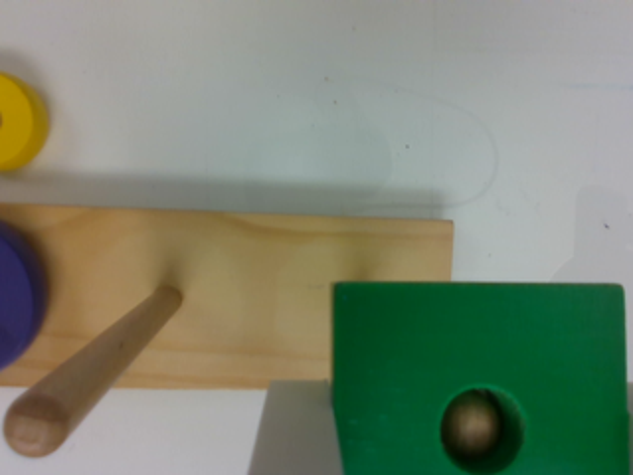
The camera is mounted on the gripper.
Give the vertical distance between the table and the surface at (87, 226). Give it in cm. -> Roughly 2.0 cm
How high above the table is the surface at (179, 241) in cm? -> Roughly 2.0 cm
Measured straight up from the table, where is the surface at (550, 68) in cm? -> Roughly 0.0 cm
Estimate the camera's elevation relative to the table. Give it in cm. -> Roughly 31.3 cm
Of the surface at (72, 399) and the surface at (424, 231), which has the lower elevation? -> The surface at (424, 231)
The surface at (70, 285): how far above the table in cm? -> Roughly 2.0 cm
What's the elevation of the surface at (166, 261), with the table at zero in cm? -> Roughly 2.0 cm
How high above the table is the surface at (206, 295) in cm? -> Roughly 2.0 cm
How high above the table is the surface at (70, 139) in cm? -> Roughly 0.0 cm
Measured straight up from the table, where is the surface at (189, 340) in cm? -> Roughly 2.0 cm
